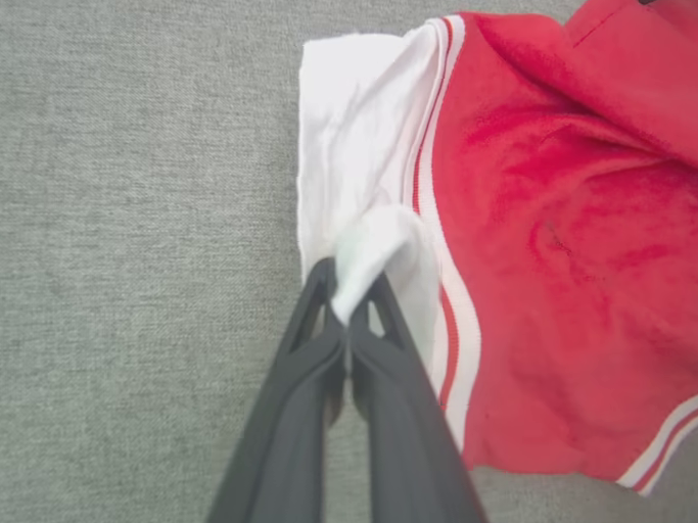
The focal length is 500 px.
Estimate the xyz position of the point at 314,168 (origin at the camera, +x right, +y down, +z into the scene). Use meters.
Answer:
(-0.011, -0.030, 0.161)

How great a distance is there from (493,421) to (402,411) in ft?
0.41

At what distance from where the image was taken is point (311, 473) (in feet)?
0.21

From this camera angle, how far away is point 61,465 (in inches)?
5.77

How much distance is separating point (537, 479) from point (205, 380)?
12.6 centimetres

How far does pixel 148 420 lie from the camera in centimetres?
15.5

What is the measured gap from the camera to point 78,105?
0.17 m

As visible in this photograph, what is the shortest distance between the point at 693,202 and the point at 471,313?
142mm

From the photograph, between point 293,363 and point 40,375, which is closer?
point 293,363

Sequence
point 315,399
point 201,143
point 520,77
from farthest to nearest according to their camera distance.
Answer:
1. point 520,77
2. point 201,143
3. point 315,399

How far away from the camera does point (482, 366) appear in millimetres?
180

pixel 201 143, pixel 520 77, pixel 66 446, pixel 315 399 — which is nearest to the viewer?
pixel 315 399

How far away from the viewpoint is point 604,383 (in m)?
0.19

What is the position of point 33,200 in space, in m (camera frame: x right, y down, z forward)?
(-0.099, -0.019, 0.160)

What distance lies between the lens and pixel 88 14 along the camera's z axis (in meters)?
0.18

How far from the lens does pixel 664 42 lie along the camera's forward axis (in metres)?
0.26

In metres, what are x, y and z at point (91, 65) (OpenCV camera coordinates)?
(-0.092, -0.070, 0.178)

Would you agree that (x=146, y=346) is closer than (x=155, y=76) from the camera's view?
Yes

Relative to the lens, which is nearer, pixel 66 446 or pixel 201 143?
pixel 66 446

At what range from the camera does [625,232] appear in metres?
0.22

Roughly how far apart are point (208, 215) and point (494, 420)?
0.402 ft

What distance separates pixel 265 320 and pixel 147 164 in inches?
2.61

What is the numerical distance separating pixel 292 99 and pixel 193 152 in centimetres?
4.4
